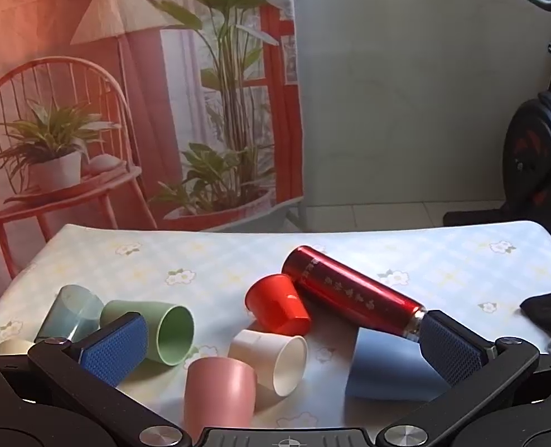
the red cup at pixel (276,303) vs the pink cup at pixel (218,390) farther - The red cup
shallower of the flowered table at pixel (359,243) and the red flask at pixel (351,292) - The red flask
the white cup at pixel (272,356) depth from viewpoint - 39.4 cm
